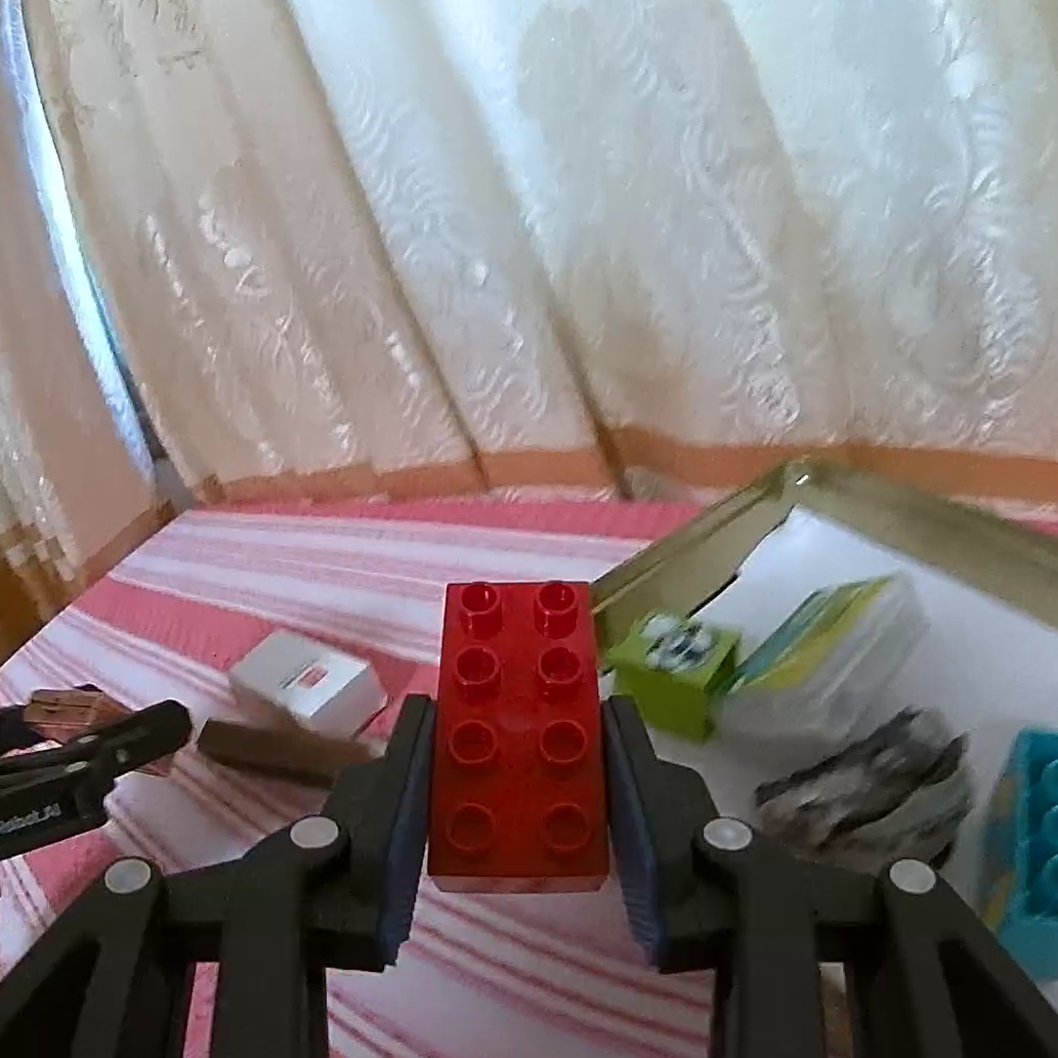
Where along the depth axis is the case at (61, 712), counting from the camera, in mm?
191 mm
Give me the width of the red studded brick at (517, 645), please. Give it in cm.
3.0 cm
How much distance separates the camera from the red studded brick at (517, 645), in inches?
4.9 in
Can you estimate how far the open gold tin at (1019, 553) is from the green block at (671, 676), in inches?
6.4 in
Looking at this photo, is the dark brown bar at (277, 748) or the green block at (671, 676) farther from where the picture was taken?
the dark brown bar
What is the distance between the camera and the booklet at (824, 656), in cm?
18.1 cm
